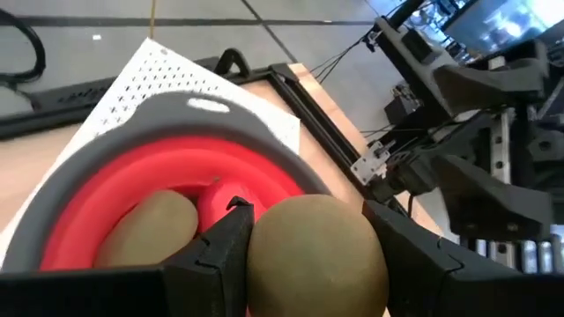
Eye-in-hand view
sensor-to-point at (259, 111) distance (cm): 37
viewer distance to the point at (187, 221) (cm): 19
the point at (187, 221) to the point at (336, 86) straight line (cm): 266
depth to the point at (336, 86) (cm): 268
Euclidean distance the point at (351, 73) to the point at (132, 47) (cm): 214
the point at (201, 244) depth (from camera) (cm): 7
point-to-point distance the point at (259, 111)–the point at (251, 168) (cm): 15
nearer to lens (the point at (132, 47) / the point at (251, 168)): point at (251, 168)
